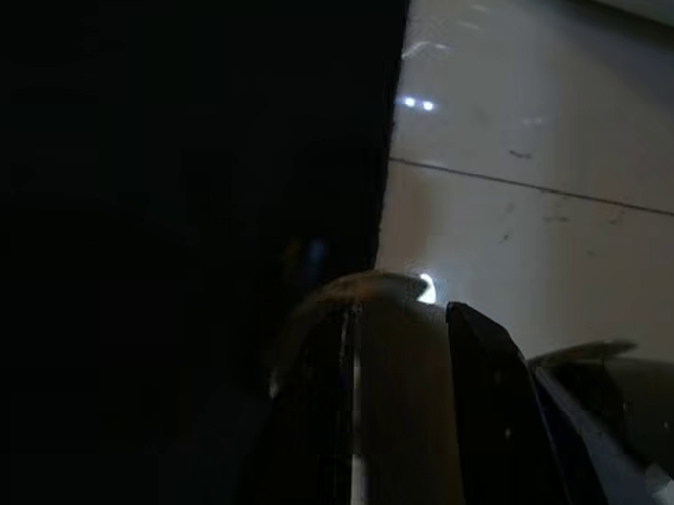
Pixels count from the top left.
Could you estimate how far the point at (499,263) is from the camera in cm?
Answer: 73.9
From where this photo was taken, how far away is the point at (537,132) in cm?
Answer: 74.8
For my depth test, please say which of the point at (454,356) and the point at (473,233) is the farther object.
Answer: point at (473,233)
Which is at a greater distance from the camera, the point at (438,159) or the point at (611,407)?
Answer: point at (438,159)
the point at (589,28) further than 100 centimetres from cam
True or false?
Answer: false
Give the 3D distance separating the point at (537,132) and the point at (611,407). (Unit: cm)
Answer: 49.5
